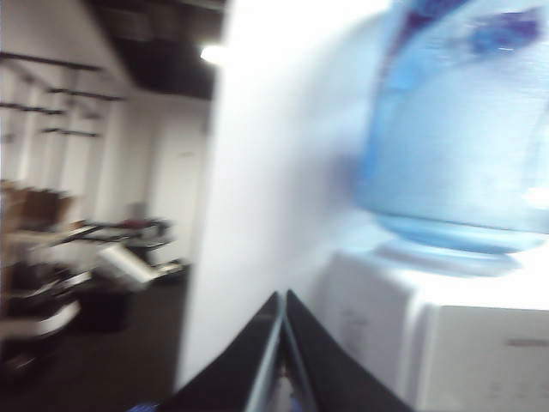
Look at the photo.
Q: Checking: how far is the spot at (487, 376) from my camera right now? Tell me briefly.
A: I'd estimate 399 mm.
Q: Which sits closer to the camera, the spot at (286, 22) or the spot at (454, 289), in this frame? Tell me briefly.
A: Closer: the spot at (454, 289)
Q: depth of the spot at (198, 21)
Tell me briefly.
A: Maybe 3605 mm.
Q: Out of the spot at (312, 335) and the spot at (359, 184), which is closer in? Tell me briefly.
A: The spot at (312, 335), it seems.
